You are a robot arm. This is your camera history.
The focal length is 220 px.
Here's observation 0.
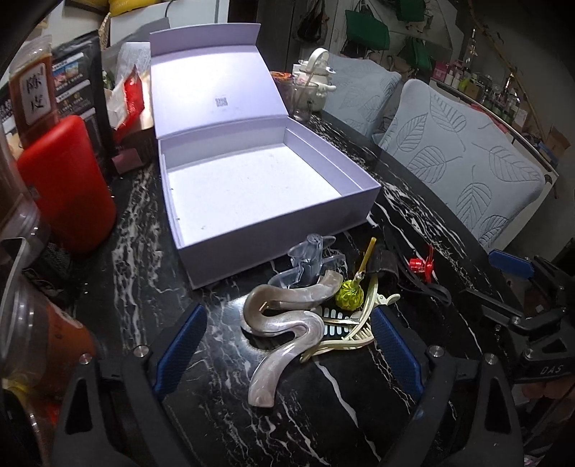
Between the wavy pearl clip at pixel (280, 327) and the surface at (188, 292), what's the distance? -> 9.7 cm
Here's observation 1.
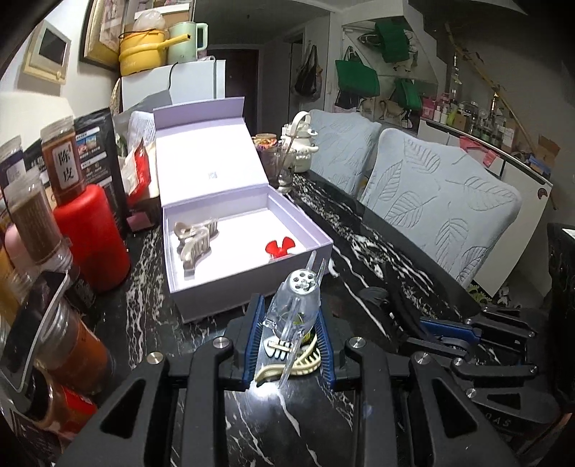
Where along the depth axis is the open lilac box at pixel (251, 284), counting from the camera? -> 26.6 cm
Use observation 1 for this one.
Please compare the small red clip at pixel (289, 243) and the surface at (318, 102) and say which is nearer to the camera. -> The small red clip at pixel (289, 243)
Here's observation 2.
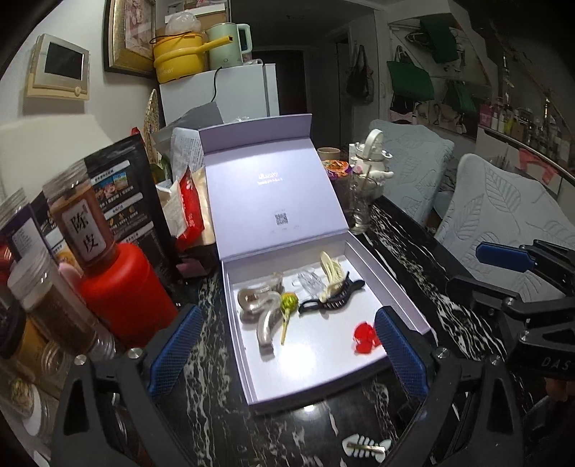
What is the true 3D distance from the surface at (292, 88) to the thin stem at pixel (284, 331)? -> 386.6 cm
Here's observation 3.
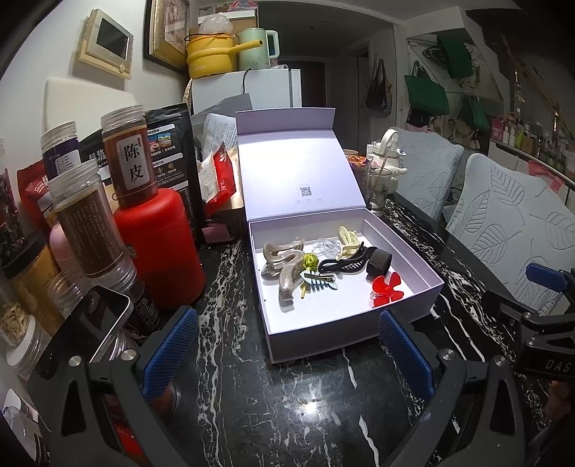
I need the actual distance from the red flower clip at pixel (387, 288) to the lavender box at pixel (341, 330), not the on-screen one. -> 9.9 cm
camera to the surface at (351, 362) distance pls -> 21.0 cm
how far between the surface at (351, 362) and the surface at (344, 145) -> 357.2 cm
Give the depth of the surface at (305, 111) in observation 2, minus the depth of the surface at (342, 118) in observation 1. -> 247.5 cm
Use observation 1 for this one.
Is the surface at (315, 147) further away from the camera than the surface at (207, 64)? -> No
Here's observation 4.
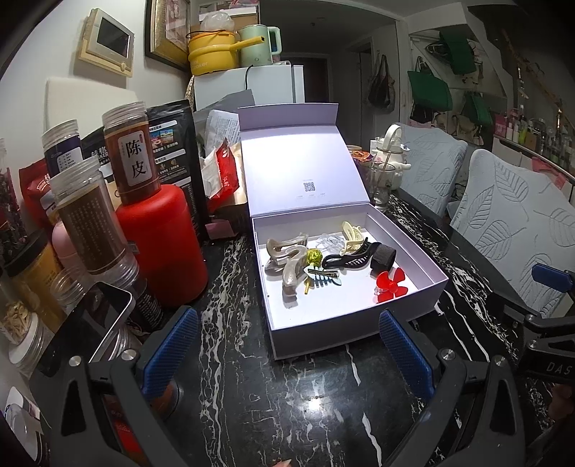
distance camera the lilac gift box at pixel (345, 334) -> 21.5 cm
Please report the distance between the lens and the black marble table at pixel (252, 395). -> 18.2 cm
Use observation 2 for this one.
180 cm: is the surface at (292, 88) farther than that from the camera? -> Yes
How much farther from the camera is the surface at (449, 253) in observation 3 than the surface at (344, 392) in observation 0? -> 21.3 cm
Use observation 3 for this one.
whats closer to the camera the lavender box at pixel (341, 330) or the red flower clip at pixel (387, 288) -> The lavender box
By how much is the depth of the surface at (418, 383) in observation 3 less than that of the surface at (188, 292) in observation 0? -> 12.8 cm
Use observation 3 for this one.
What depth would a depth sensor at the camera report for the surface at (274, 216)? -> 37.1 cm
